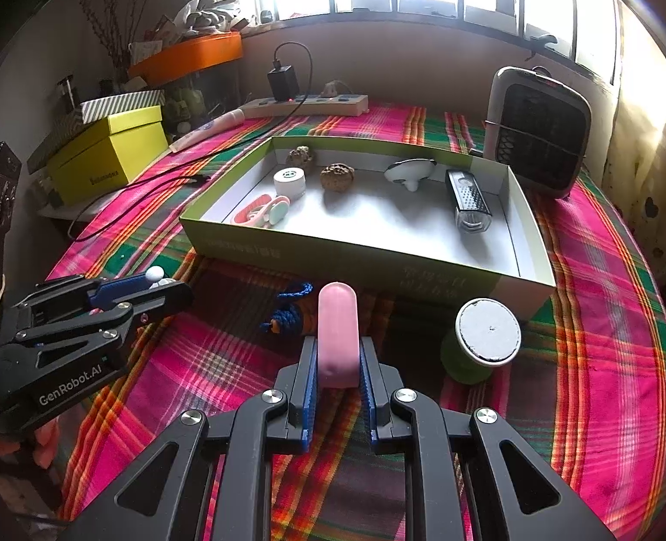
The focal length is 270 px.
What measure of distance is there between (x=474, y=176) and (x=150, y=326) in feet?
0.96

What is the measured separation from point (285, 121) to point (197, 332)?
394mm

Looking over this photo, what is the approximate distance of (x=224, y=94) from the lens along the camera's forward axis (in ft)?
1.64

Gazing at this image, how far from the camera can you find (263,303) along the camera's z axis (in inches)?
6.10

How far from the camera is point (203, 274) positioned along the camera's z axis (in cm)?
17.5

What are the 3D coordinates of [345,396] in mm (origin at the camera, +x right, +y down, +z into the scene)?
(6, 60, 116)

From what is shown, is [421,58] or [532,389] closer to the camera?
[532,389]

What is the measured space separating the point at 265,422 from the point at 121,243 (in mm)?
266

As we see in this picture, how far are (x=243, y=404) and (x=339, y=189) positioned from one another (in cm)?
18.6

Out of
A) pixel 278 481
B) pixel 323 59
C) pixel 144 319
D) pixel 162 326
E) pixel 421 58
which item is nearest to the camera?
pixel 278 481

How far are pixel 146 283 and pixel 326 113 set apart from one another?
0.40 metres

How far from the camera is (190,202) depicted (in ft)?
0.80

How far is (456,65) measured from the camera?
1.246ft

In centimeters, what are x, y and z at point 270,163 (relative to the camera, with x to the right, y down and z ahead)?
(-6.5, -11.3, 25.9)

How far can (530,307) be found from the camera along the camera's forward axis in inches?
4.72

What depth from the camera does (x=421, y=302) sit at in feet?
0.47

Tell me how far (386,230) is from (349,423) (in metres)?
0.13

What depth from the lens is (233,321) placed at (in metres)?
0.15

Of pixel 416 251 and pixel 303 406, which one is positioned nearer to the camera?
pixel 303 406

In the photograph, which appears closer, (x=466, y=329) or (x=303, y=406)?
(x=303, y=406)

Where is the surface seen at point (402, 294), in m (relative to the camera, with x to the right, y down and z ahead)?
(0.039, 0.013, 0.146)

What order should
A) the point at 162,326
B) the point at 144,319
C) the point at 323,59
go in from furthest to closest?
the point at 323,59 → the point at 162,326 → the point at 144,319

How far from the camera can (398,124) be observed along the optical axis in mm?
360
